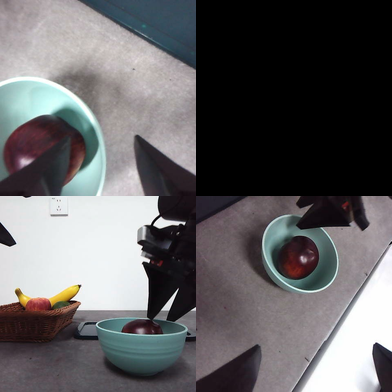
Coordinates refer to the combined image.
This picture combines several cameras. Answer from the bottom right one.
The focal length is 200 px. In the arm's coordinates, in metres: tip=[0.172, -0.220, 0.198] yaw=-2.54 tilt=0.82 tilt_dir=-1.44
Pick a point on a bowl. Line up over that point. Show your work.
Bowl: at (325, 281)
Spot straight below the gripper: (262, 364)
Gap right in the picture: about 0.073 m
Gap up in the picture: about 0.117 m
Picture right, in the arm's axes = (cos(yaw), sin(yaw)) = (cos(-2.54), sin(-2.54)) = (-0.824, -0.566)
Picture up, in the arm's axes = (-sin(yaw), cos(yaw)) = (0.566, -0.824)
Move = gap right * picture right + gap up * picture up = 0.073 * (-0.824, -0.566) + 0.117 * (0.566, -0.824) = (0.006, -0.138) m
Target = tip + move = (0.172, -0.220) + (0.006, -0.138) = (0.178, -0.358) m
Length of the move = sqrt(0.006^2 + (-0.138)^2) = 0.138 m
Lined up already (within 0.02 m)? 0.138 >= 0.02, so no
